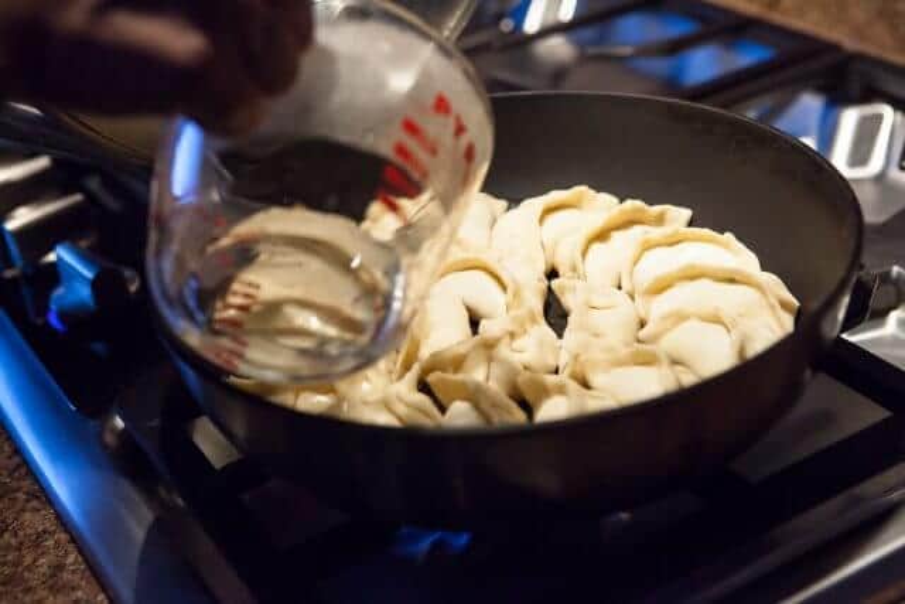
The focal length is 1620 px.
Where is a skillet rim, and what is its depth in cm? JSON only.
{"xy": [576, 419], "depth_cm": 55.8}
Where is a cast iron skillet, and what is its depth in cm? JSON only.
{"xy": [617, 439], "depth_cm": 56.6}
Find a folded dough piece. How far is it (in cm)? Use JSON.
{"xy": [721, 302], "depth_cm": 70.7}
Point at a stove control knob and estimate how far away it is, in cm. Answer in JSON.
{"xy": [88, 286], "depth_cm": 80.0}
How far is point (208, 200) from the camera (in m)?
0.608
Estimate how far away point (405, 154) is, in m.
0.593
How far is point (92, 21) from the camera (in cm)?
46.9
